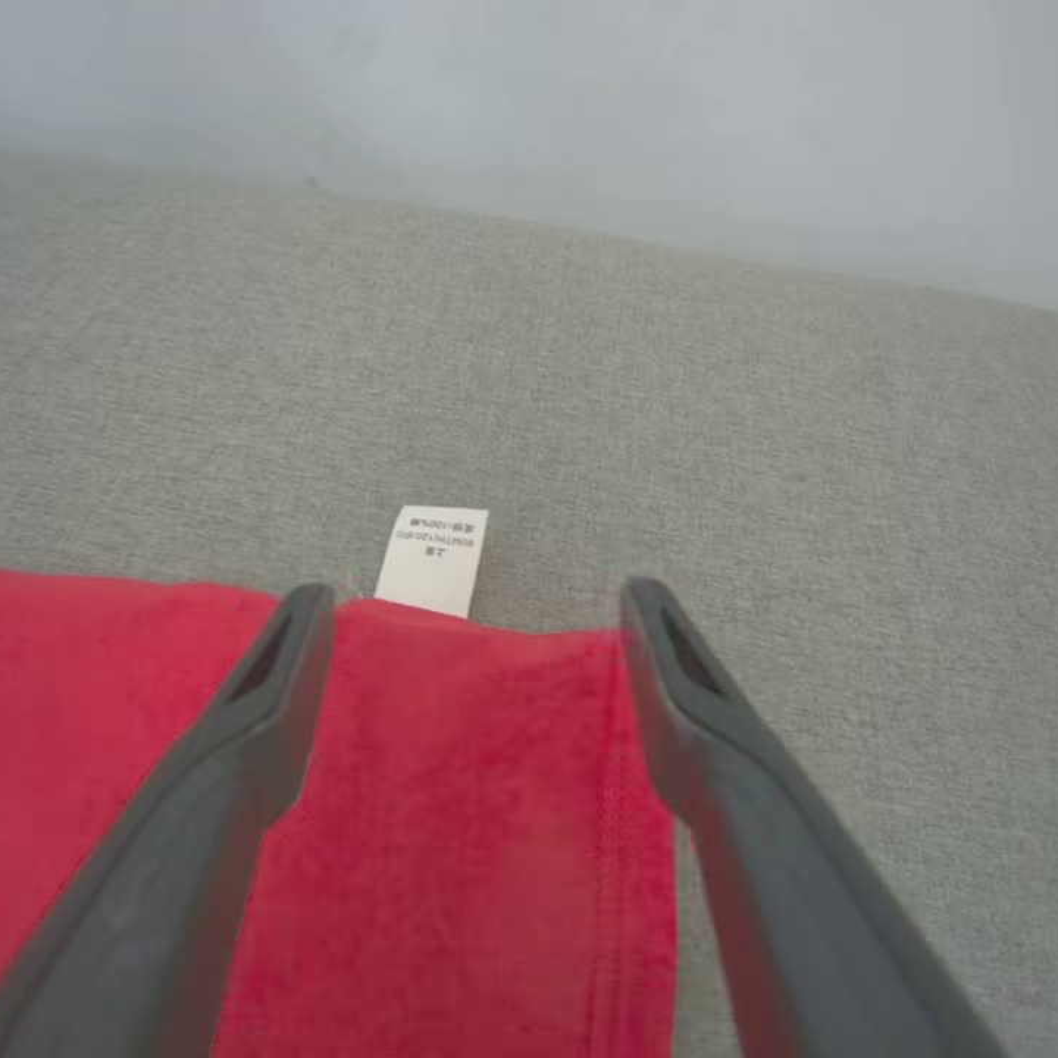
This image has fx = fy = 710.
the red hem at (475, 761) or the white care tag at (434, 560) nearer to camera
red hem
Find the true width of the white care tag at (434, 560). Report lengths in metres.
0.027
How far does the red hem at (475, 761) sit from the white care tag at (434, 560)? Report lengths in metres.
0.060
